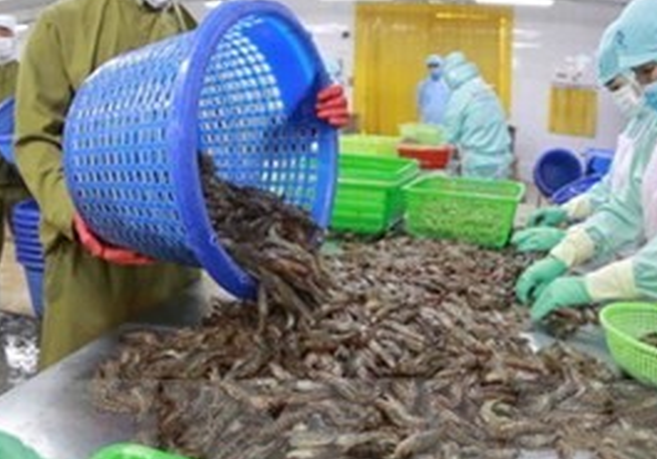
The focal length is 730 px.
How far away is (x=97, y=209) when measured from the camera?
2630 mm

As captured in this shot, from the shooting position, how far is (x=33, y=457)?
1809 millimetres

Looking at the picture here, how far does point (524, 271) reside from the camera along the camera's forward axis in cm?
404

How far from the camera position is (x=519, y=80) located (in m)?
16.6

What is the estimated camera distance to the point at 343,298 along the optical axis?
3.30 metres

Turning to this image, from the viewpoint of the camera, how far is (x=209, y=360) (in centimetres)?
260

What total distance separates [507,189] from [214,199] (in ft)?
9.80

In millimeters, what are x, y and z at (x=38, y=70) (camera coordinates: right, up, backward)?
(-1283, 686, -3300)

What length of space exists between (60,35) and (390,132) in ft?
42.6

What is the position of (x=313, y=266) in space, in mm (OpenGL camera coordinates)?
(-62, -159, -2936)

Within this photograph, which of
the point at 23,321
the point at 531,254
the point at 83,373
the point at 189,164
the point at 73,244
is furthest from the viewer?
the point at 23,321

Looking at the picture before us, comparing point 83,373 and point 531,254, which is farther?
point 531,254

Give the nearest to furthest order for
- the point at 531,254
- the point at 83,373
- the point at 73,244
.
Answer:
the point at 83,373 < the point at 73,244 < the point at 531,254

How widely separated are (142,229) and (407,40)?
1332 centimetres

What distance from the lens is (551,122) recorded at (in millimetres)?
16679

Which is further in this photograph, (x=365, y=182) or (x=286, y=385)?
(x=365, y=182)

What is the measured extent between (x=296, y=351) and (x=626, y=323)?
1348mm

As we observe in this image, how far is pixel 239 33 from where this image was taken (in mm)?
2876

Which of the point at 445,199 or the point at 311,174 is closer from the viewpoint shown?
the point at 311,174

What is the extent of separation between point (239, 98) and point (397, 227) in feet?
7.67

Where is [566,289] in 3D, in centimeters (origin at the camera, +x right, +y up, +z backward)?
(105, -28, -326)

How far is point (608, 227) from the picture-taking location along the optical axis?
4.29 metres

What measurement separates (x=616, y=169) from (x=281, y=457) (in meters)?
3.89
